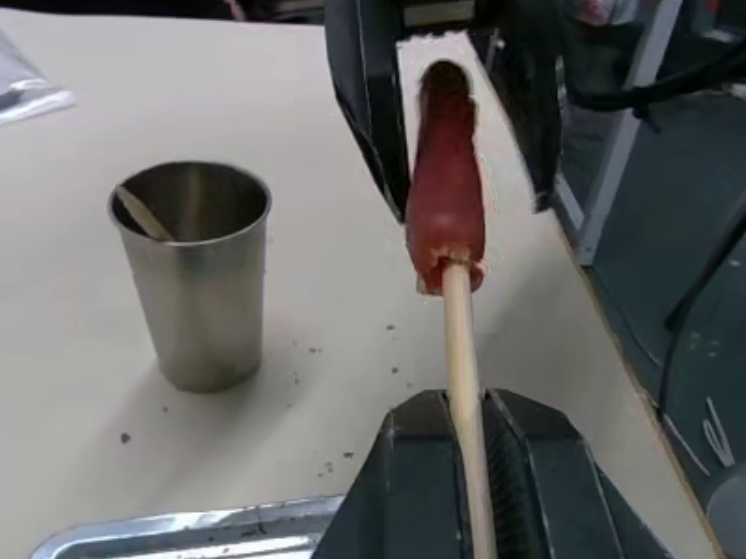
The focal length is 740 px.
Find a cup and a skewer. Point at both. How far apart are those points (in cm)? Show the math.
Cup: at (193, 276), depth ≈ 26.9 cm
Skewer: at (463, 394), depth ≈ 9.6 cm
Offset in the image plane ≈ 9.4 cm
Depth offset = 26.9 - 9.6 = 17.3 cm
Straight-line distance = sqrt(offset in the image plane^2 + depth offset^2) = sqrt(9.4^2 + 17.3^2) = 19.7 cm
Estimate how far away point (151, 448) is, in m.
0.287
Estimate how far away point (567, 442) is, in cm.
7.5
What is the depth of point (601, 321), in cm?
36.3
